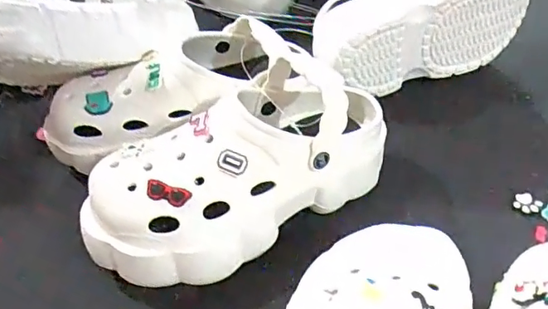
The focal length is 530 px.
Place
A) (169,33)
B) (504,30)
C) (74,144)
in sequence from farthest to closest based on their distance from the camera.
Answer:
(504,30) > (169,33) > (74,144)

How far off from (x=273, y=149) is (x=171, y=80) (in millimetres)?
122

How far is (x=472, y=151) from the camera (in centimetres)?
52.9

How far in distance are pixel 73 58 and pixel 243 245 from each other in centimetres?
20.9

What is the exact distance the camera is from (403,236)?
360 mm

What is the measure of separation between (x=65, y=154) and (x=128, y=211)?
13.0 cm

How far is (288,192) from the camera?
42.5 cm

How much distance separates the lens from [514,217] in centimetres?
46.8

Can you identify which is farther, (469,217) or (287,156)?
(469,217)

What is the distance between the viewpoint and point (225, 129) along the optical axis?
0.412m

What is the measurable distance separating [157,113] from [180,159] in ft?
0.270

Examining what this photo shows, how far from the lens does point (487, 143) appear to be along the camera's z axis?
1.768 feet

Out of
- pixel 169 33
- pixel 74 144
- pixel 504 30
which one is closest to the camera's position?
pixel 74 144

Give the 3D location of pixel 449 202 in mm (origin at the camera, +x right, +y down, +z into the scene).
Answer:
(161, 44, 483)

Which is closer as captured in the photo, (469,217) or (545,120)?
(469,217)

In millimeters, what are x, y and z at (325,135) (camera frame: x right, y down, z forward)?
(40, -15, 413)

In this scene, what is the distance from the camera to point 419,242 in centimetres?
35.5

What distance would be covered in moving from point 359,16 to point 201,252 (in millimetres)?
303

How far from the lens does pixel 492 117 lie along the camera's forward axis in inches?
22.40

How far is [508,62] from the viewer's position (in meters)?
0.634

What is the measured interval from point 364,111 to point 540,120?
8.37 inches

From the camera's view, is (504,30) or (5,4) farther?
(504,30)

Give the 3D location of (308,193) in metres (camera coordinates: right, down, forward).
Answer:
(0.029, 0.033, 0.437)
